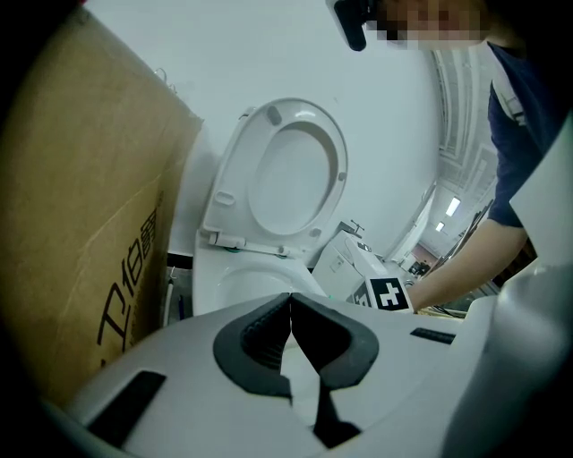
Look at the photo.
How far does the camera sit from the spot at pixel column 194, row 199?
About 0.445 metres from the camera.
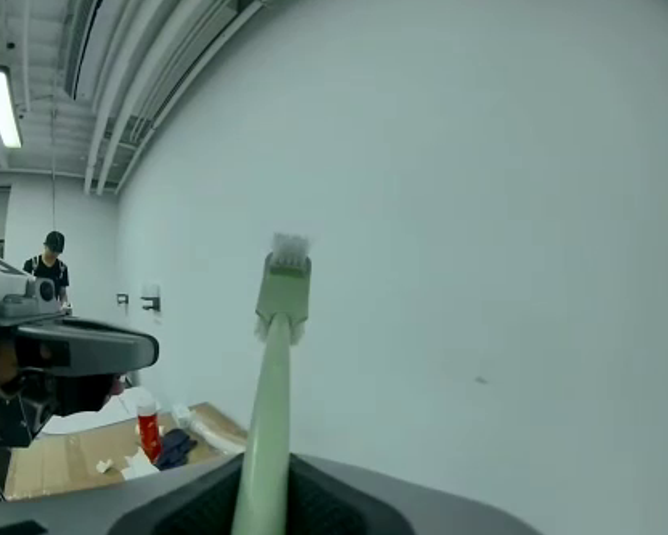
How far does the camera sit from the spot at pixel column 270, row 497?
About 0.059 metres from the camera.
